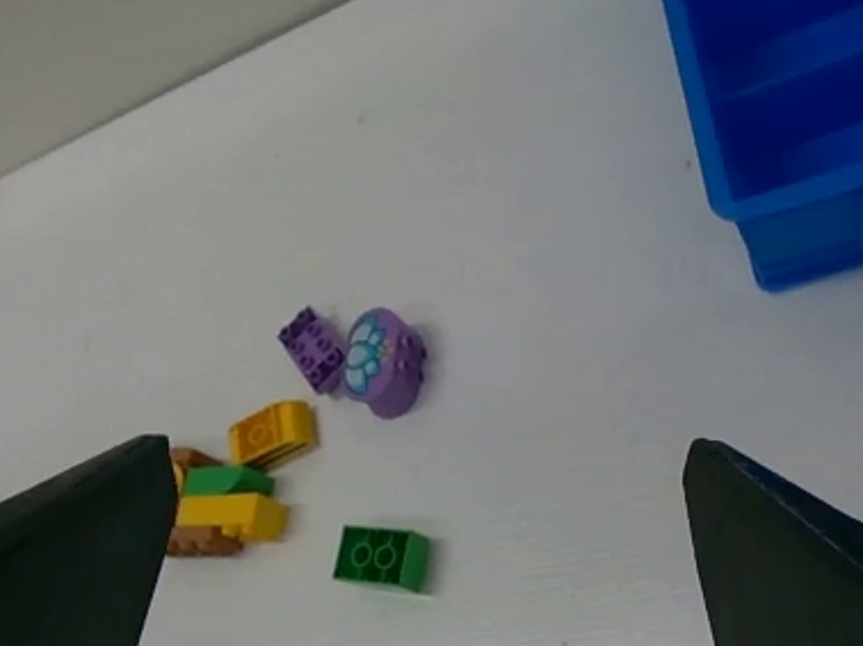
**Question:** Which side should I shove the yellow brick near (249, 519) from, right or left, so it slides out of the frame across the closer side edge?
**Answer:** Right

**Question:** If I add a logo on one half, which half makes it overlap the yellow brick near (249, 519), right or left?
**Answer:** Left

